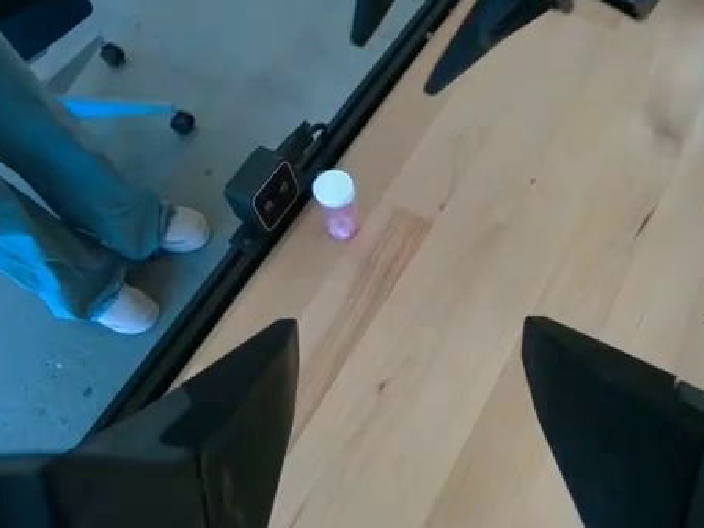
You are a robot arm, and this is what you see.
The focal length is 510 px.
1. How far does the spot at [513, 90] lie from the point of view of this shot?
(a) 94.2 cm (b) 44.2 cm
(b) 44.2 cm
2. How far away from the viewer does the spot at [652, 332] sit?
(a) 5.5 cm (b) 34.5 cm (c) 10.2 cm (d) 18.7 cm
(b) 34.5 cm
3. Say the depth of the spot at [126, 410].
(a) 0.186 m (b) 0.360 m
(b) 0.360 m
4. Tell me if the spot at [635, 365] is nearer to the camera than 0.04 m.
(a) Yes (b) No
(b) No
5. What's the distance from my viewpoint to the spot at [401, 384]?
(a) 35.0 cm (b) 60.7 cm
(a) 35.0 cm
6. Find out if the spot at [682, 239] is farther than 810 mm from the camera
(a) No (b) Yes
(a) No
